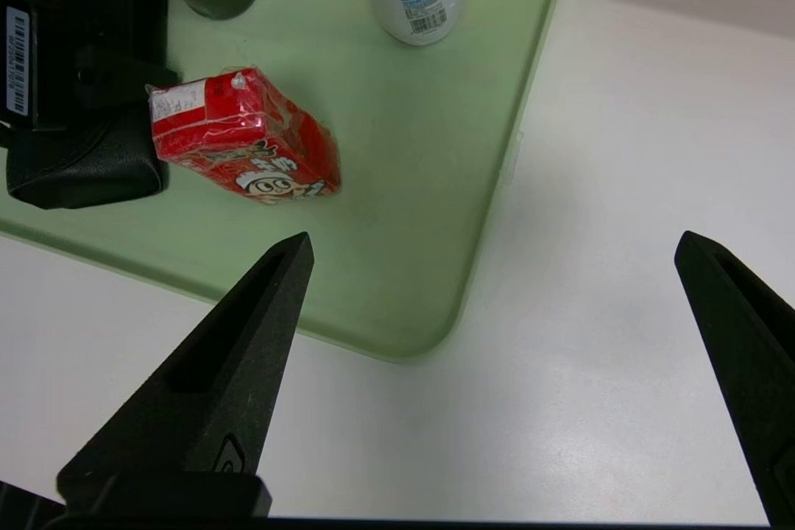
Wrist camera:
> Which way should I slide the crop box to centre the red cartoon carton seen at (232, 131), right or left?
Left.
> If the photo were rotated 360 degrees, which side would the red cartoon carton seen at (232, 131) end up on, left or right?
Left.
